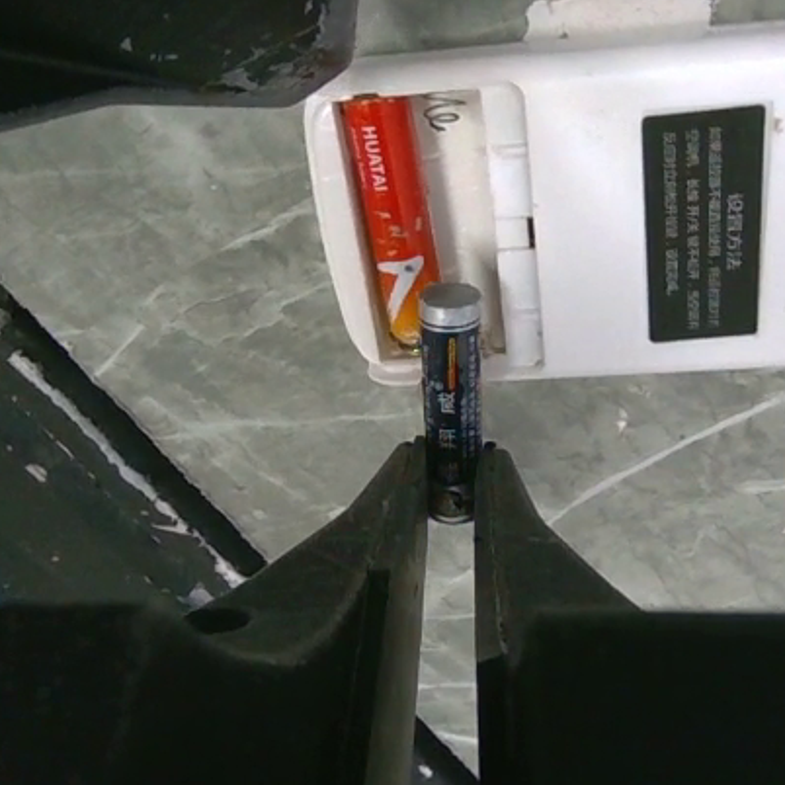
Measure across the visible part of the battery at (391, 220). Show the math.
Actual span ≈ 1.0 cm
Opposite edges: (365, 226), (429, 214)
Apparent span = √((429 - 365)² + (226 - 214)²) = 65 px
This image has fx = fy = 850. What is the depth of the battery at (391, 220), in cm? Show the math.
Distance = focal length · actual span / apparent span = 850 · 1.0 / 65 = 13.1 cm
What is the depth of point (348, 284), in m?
0.140
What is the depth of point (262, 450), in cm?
17.9
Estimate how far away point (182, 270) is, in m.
0.158
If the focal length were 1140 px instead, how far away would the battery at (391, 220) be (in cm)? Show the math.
Distance = focal length · actual span / apparent span = 1140 · 1.0 / 65 = 17.5 cm
